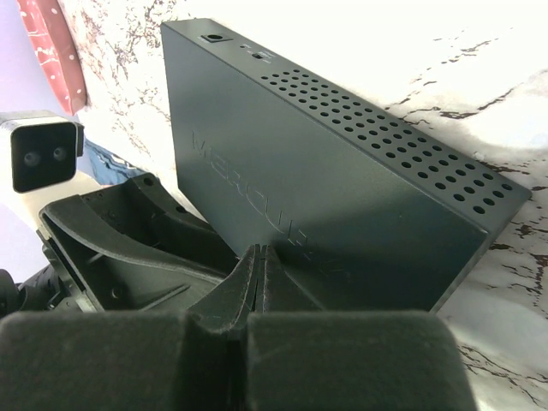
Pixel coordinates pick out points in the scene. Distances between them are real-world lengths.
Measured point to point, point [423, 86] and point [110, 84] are thirty-five centimetres apart.
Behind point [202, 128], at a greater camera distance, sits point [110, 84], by nineteen centimetres.
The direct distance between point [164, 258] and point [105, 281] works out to four centimetres.
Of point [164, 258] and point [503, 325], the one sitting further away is point [164, 258].
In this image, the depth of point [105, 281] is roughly nineteen centimetres.
